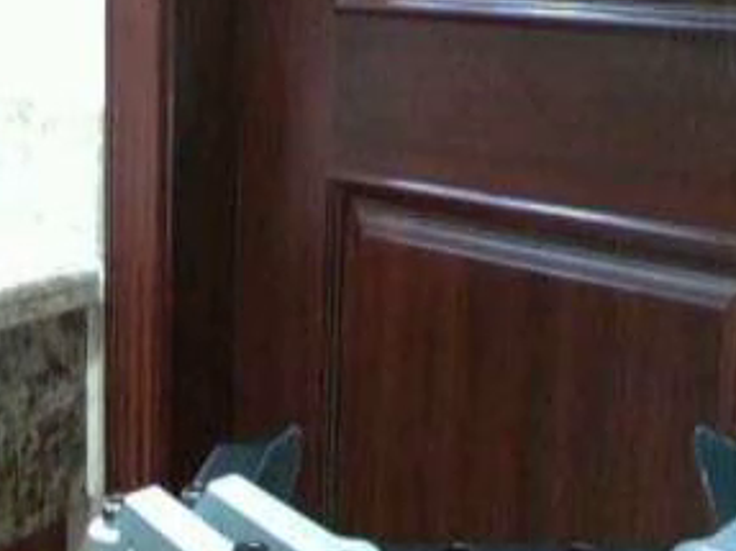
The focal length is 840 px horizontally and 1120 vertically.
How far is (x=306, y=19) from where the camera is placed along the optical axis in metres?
0.86

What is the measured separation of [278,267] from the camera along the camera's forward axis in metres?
0.92

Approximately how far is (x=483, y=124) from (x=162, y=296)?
13.65 inches

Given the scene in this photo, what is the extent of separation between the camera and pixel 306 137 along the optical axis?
879 millimetres

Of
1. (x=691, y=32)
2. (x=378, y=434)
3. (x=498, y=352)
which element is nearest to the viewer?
(x=691, y=32)

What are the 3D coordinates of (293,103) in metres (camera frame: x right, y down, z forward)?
(-0.075, -0.136, 0.884)

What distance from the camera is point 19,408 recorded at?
861 mm

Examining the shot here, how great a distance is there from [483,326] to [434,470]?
12.7 centimetres

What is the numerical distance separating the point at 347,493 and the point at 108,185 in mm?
339

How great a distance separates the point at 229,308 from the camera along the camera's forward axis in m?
0.95

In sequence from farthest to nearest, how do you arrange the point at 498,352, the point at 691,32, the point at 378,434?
1. the point at 378,434
2. the point at 498,352
3. the point at 691,32

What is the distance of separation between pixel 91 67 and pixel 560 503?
1.893ft

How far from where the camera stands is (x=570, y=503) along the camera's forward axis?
2.537 feet

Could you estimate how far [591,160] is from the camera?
72.1 centimetres

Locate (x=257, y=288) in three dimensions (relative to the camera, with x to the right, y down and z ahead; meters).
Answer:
(-0.116, 0.008, 0.936)

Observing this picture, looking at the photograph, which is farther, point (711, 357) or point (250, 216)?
point (250, 216)

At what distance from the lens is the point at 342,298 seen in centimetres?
88.1

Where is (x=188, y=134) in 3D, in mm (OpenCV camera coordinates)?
(-177, -109, 863)

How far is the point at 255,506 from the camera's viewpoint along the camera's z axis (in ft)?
0.48

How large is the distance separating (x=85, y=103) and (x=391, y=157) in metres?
0.32

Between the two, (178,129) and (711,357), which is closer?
(711,357)

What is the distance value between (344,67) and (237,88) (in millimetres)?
130

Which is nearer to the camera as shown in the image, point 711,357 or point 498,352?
point 711,357
